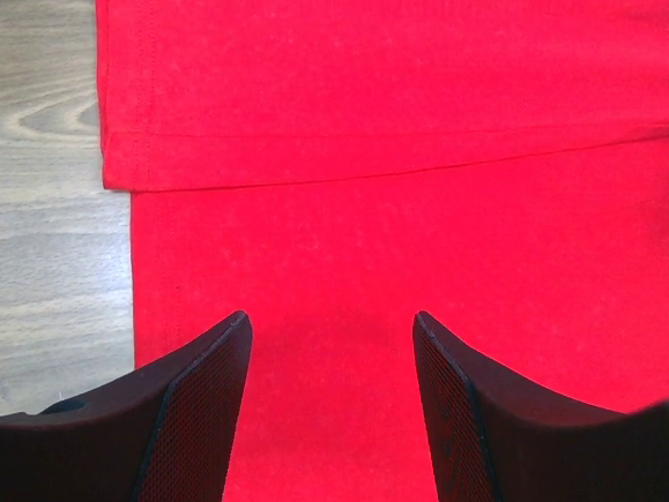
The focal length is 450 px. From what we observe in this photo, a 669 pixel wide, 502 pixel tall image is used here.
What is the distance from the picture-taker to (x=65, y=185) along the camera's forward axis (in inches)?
9.02

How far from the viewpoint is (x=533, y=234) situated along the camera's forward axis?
9.95 inches

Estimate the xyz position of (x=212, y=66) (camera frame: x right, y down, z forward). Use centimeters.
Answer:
(-6.3, -9.6, 23.8)

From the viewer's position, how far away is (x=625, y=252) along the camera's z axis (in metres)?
0.258

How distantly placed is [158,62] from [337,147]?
100mm

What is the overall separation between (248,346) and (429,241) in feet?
0.437

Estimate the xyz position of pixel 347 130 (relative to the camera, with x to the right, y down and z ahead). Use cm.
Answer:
(0.7, -6.4, 24.3)

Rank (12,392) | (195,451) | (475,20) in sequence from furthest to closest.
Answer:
1. (475,20)
2. (12,392)
3. (195,451)

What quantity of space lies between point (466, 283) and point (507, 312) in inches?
1.15

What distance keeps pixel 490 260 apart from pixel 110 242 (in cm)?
20.1

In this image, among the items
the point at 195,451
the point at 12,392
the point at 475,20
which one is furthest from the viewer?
the point at 475,20

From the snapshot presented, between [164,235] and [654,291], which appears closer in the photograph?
[164,235]

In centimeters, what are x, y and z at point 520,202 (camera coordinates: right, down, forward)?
(10.5, -2.7, 25.3)

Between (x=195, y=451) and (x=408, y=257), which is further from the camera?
(x=408, y=257)

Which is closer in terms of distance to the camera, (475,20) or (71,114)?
(71,114)

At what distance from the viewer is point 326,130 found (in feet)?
0.793

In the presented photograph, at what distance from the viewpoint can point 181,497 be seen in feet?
0.287

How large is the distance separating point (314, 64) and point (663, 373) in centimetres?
26.8

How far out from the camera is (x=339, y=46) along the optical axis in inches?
9.68

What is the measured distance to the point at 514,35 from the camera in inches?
10.10

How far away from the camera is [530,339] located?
0.817 feet

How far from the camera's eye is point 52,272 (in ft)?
0.740

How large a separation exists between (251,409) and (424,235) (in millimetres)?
129
